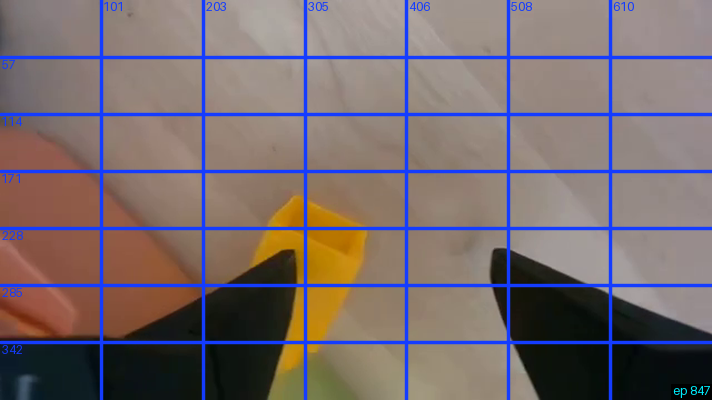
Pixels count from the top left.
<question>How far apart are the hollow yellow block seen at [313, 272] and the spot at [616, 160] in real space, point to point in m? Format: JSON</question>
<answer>{"result_m": 0.108}</answer>
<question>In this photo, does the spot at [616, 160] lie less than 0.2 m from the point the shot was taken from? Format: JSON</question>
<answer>{"result": true}</answer>
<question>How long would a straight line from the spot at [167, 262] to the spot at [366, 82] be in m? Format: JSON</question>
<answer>{"result_m": 0.104}</answer>
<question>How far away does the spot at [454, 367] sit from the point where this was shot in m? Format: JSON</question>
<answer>{"result_m": 0.148}</answer>
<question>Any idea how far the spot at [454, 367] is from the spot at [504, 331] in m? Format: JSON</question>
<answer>{"result_m": 0.026}</answer>
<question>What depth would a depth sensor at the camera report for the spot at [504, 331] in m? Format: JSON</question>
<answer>{"result_m": 0.142}</answer>
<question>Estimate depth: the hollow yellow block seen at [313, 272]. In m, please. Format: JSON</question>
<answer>{"result_m": 0.108}</answer>
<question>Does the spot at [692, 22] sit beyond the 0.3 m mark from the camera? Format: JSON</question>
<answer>{"result": false}</answer>
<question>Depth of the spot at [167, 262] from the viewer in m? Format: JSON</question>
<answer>{"result_m": 0.142}</answer>
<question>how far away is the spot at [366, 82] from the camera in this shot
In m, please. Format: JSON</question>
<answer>{"result_m": 0.123}</answer>
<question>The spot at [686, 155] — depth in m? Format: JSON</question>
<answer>{"result_m": 0.118}</answer>
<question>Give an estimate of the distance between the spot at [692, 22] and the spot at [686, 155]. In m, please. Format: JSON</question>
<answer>{"result_m": 0.041}</answer>
